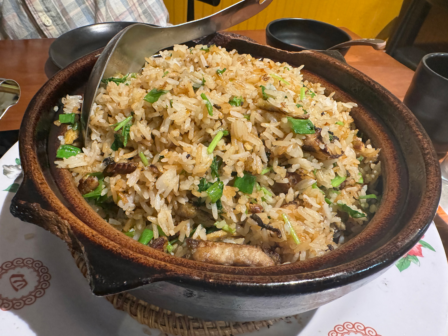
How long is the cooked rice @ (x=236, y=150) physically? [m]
0.241 meters.
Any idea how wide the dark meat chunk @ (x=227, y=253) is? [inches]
0.6 inches.
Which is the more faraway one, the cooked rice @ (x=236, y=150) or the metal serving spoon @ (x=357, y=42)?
The metal serving spoon.
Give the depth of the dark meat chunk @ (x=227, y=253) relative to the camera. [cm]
26.7 centimeters.
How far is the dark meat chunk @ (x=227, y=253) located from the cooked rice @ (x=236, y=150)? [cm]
7.4 centimeters.
